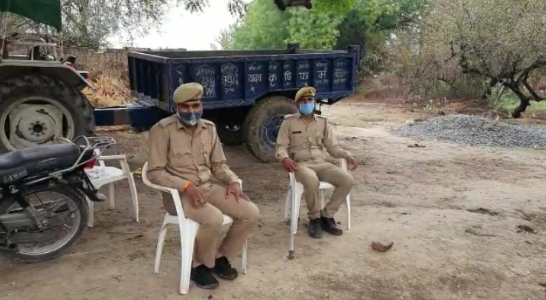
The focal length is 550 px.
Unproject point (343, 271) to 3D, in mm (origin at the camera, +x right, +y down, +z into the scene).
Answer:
(510, 889, 3998)

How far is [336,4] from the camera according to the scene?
9.19 meters

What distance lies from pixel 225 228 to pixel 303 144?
1.01 metres

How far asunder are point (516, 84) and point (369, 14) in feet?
31.4

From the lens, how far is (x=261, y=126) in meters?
7.24

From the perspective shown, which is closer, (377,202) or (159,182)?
(159,182)

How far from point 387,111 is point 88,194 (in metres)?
13.1

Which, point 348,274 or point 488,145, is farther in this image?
point 488,145

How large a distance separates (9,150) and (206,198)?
3.00m

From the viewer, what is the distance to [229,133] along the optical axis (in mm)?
8102

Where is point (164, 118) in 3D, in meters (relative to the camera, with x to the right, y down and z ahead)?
(-1.36, -0.40, 6.87)

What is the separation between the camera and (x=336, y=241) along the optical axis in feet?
15.0

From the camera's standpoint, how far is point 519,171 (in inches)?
295

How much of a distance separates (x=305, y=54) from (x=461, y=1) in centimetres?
813

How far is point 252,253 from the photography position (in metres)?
4.28

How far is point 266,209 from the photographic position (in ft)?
18.0

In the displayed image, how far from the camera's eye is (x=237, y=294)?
3.58m

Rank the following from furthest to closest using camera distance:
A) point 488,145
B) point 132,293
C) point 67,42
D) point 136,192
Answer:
point 67,42 → point 488,145 → point 136,192 → point 132,293

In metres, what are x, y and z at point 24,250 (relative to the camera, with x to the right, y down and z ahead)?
(-1.78, 0.72, 3.93)

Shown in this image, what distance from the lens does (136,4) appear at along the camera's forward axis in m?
11.9

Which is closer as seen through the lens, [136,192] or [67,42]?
[136,192]

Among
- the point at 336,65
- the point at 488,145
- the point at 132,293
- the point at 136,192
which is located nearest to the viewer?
the point at 132,293

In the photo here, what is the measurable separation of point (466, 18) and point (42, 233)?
485 inches
